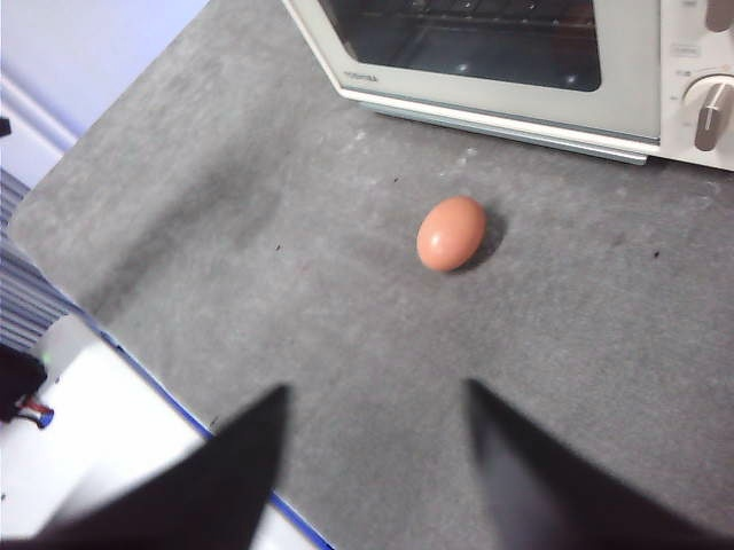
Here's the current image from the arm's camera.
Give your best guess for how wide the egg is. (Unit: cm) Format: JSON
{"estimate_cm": 4.3}
